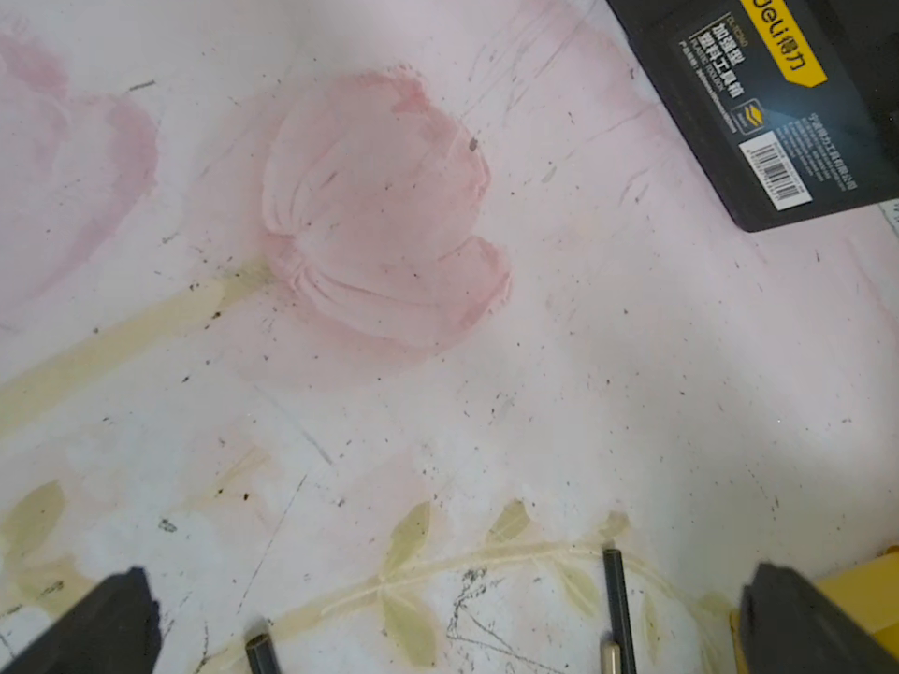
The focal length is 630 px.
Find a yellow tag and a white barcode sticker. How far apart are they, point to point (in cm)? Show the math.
Yellow tag: at (777, 27), depth ≈ 29.6 cm
White barcode sticker: at (772, 164), depth ≈ 33.4 cm
Offset across the image ≈ 5.8 cm
Depth offset = 33.4 − 29.6 = 3.8 cm
Straight-line distance = √(offset across the image² + depth offset²) = √(5.8² + 3.8²) = 6.9 cm
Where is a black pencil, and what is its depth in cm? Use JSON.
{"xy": [609, 557], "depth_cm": 26.8}
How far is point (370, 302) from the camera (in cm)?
23.6
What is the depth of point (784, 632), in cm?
8.8
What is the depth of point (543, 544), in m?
0.25
